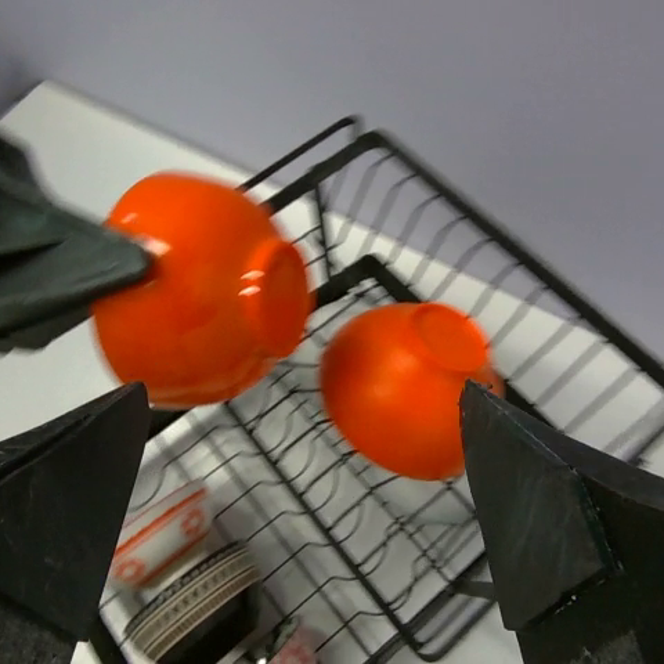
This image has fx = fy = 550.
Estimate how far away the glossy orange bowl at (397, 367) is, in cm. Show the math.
Physical size ≈ 9.5 cm
Opposite edges: (369, 458), (447, 306)
Apparent size = √((447 - 369)² + (458 - 306)²) = 171 px
Distance = focal length · physical size / apparent size = 550 · 9.5 / 171 = 30.6 cm
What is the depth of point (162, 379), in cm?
22.1
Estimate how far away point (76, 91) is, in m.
0.775
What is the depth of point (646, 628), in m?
0.066
